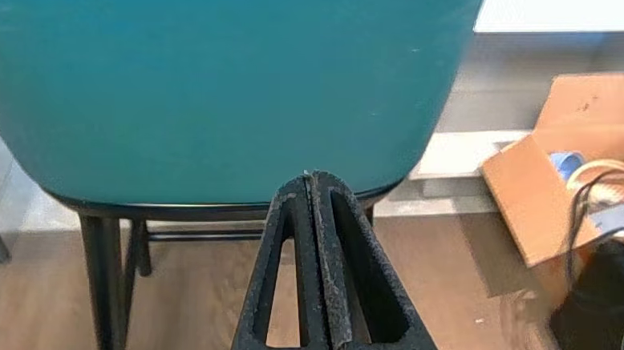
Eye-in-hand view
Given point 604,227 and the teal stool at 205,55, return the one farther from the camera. Point 604,227
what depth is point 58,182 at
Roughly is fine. 40 cm
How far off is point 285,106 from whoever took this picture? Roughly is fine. 35 cm
